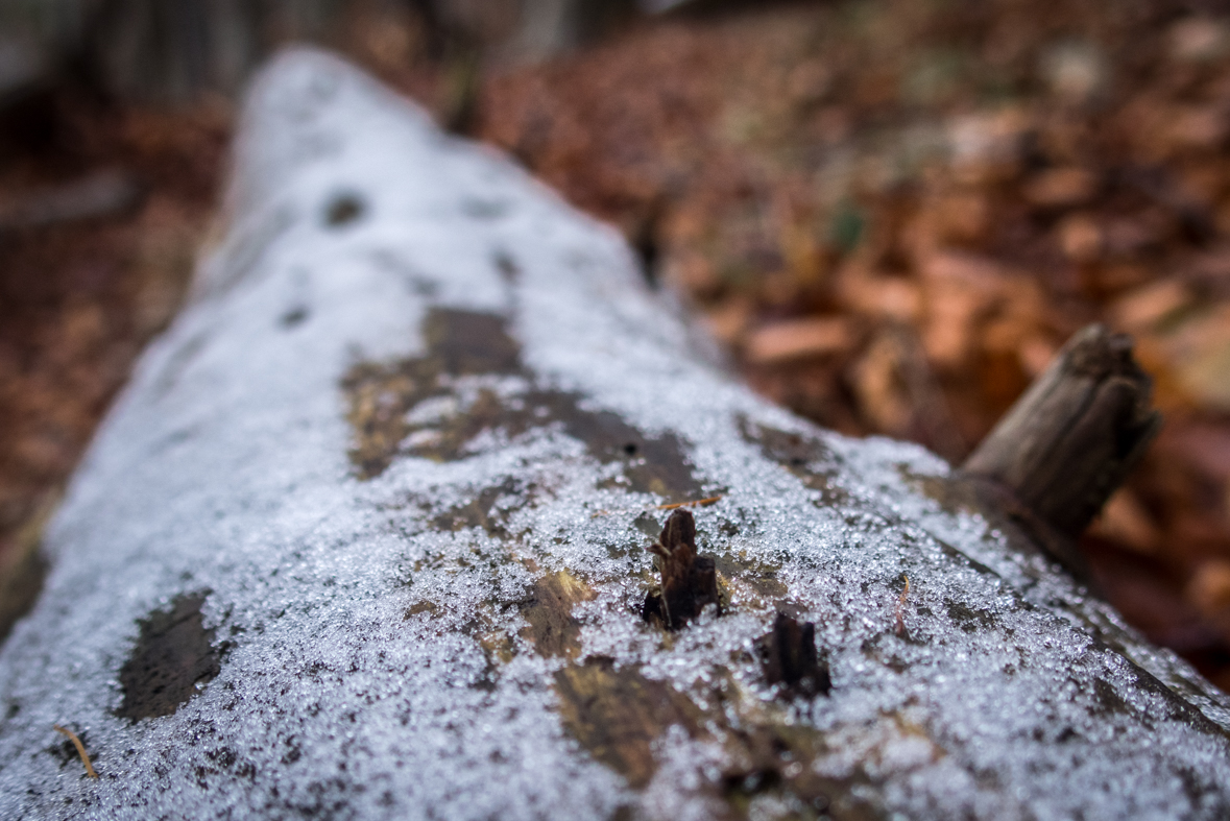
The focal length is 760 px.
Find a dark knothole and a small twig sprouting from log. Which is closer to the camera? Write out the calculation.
Dark knothole: pixel (169, 660), depth ≈ 17.7 cm
Small twig sprouting from log: pixel (1072, 433), depth ≈ 21.3 cm
Depths: 17.7 < 21.3
Answer: dark knothole
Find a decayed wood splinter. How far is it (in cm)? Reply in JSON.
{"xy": [680, 574], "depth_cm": 15.5}
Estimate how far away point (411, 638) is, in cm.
16.2
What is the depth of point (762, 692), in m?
0.145
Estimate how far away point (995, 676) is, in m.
0.151
